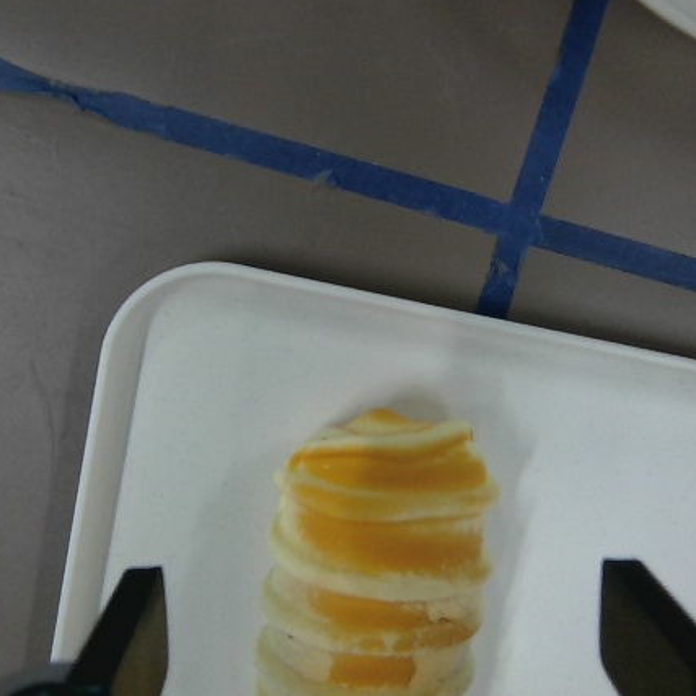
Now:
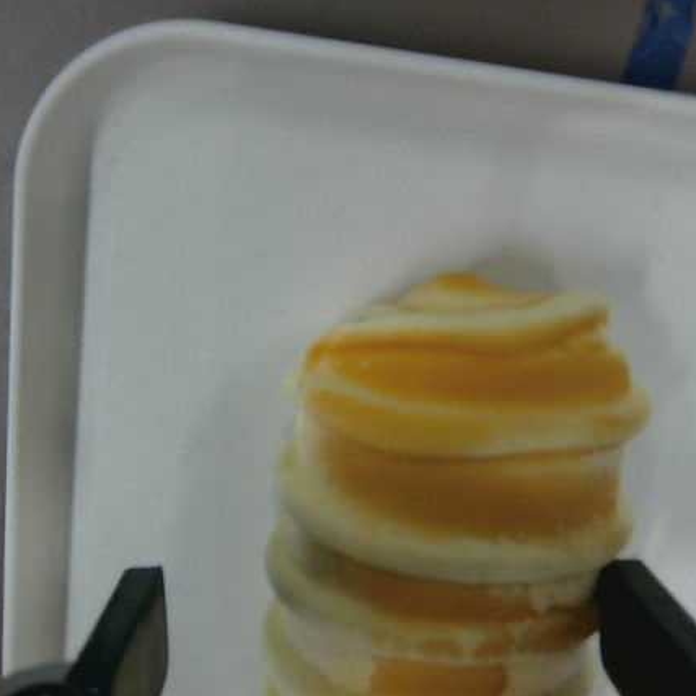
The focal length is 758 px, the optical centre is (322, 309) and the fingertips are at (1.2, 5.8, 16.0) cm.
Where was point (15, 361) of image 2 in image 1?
[86, 466]
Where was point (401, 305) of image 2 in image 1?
[347, 429]
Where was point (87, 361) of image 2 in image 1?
[129, 466]
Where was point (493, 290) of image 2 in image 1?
[402, 421]
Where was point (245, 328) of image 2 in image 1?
[240, 445]
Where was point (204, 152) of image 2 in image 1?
[221, 335]
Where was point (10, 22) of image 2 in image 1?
[97, 247]
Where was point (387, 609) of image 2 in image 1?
[339, 619]
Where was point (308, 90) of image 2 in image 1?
[291, 303]
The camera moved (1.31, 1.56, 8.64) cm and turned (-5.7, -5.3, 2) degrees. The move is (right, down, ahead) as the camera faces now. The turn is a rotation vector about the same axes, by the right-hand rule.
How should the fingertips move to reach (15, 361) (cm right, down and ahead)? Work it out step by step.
Match in image 1: (86, 466)
Lens distortion: small
With the camera's turn undone = (86, 466) rotated by (5.7, 5.3, -2) degrees = (168, 393)
Parallax in x = 168 - 15 = 153 px
Pixels from centre = 168 - 322 = -154 px
Depth = (focal length * move right - pixels from centre * move ahead) / parallax = (758 * 1.31 - (-154) * 8.64) / 153 = (992.98 - (-1330.56)) / 153 = 2323.54 / 153 = 15.2 cm
Right of the camera = (x - centre x) * depth / focal length = (15 - 322) * 15.2 / 758 = -6.2 cm
Down from the camera = (y - centre y) * depth / focal length = (361 - 309) * 15.2 / 758 = 1.0 cm
Offset = (right, down, depth) - fingertips = (-6.2, 1.0, 15.2) - (1.2, 5.8, 16.0) = (-7.4, -4.8, -0.8) cm
Between the fingers? no
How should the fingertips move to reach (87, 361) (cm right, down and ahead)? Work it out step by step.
Match in image 1: (129, 466)
Lens distortion: small
With the camera's turn undone = (129, 466) rotated by (5.7, 5.3, -2) degrees = (209, 392)
Parallax in x = 209 - 87 = 122 px
Pixels from centre = 209 - 322 = -113 px
Depth = (focal length * move right - pixels from centre * move ahead) / parallax = (758 * 1.31 - (-113) * 8.64) / 122 = (992.98 - (-976.32)) / 122 = 1969.3 / 122 = 16.1 cm
Right of the camera = (x - centre x) * depth / focal length = (87 - 322) * 16.1 / 758 = -5.0 cm
Down from the camera = (y - centre y) * depth / focal length = (361 - 309) * 16.1 / 758 = 1.1 cm
Offset = (right, down, depth) - fingertips = (-5.0, 1.1, 16.1) - (1.2, 5.8, 16.0) = (-6.2, -4.7, 0.1) cm
Between the fingers? no
